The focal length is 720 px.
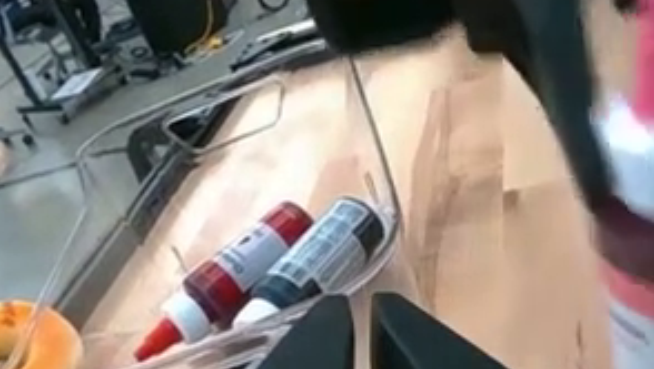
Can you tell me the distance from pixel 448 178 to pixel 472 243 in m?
0.076

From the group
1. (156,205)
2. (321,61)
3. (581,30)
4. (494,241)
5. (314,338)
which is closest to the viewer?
(314,338)

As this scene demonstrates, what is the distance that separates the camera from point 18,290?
106.52 inches

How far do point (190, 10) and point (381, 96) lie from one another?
3884mm

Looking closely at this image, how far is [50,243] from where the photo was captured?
2.965 meters

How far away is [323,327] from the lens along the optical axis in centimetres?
9.1

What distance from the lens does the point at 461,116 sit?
20.23 inches

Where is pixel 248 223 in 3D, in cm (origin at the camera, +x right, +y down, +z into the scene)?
(-5.5, 2.7, 49.8)

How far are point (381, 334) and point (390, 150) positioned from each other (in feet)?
1.387

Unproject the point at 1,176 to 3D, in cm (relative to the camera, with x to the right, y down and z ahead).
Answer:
(-182.2, -4.3, 394.0)

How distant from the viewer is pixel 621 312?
0.149 m

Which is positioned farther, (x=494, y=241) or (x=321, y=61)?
(x=321, y=61)

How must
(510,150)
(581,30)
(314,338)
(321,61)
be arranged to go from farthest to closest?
(321,61) → (510,150) → (581,30) → (314,338)

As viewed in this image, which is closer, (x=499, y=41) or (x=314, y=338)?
(x=314, y=338)

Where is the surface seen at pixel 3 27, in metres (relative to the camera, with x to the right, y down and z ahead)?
(-1.902, -0.920, 4.146)

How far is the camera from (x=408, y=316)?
0.096 meters

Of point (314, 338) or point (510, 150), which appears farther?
point (510, 150)

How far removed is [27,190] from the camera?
3624 mm

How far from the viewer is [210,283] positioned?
0.370 m

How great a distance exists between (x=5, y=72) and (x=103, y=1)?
82.8 cm

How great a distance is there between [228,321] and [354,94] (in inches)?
12.01

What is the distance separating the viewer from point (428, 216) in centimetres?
41.8

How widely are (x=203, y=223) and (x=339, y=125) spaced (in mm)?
138
